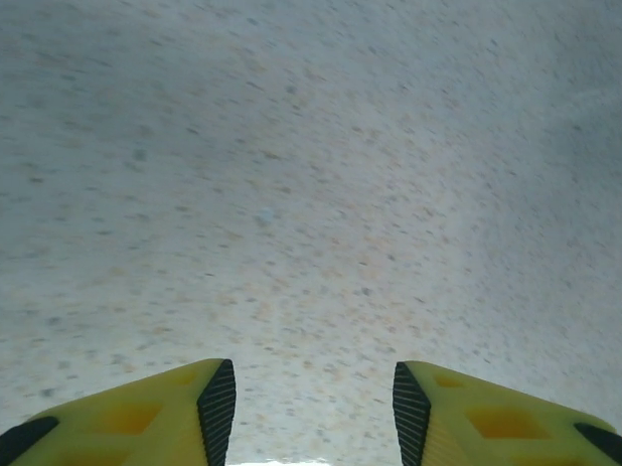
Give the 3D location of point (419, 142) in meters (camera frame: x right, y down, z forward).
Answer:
(0.068, -0.057, 0.247)

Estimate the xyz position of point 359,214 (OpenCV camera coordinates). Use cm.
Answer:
(2.8, -1.0, 22.4)

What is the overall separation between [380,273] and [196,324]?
0.349ft

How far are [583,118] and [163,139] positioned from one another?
335 millimetres

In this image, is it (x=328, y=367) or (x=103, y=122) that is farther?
(x=328, y=367)

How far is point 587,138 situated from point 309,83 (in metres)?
0.26

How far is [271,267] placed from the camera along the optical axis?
19.9cm

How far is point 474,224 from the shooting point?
0.865ft

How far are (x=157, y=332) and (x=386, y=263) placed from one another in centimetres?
12.9

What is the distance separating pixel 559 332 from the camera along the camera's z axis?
29.7 centimetres

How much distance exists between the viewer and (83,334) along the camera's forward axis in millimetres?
161

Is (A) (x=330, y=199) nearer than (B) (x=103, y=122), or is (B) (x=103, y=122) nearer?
(B) (x=103, y=122)

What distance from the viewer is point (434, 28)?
0.26 m

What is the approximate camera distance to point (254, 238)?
0.642 feet

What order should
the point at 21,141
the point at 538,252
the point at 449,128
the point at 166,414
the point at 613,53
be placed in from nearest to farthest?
the point at 166,414
the point at 21,141
the point at 449,128
the point at 538,252
the point at 613,53

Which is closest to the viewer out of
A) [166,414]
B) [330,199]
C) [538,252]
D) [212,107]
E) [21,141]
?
[166,414]

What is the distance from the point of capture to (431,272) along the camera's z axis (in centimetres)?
24.5

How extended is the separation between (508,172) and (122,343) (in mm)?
268

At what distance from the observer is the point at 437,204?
9.85 inches

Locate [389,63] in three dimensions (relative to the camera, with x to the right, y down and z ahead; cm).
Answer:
(4.8, -10.4, 24.0)

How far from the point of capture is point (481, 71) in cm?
27.5

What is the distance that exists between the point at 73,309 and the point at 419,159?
202mm

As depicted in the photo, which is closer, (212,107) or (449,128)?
(212,107)
